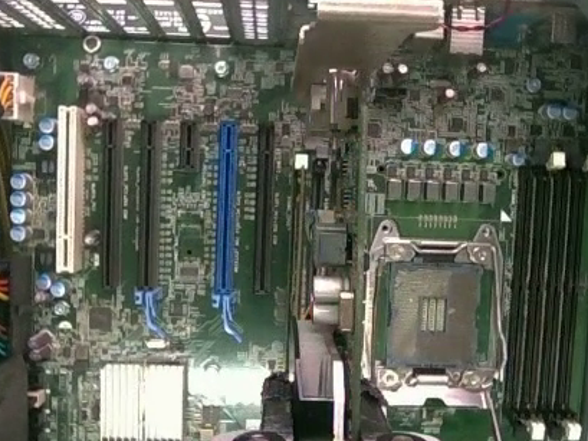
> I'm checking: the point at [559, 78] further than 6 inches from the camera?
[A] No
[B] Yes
B
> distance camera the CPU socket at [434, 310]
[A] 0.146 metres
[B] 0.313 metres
B
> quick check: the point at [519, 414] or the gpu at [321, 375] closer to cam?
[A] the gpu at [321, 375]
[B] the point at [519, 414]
A
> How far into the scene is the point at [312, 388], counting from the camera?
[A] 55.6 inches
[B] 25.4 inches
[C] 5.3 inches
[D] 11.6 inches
C
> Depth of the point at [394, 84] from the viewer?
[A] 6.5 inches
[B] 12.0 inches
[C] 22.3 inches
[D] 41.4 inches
B
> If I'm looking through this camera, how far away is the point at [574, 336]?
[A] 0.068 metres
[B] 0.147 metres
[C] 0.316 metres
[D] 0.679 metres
C
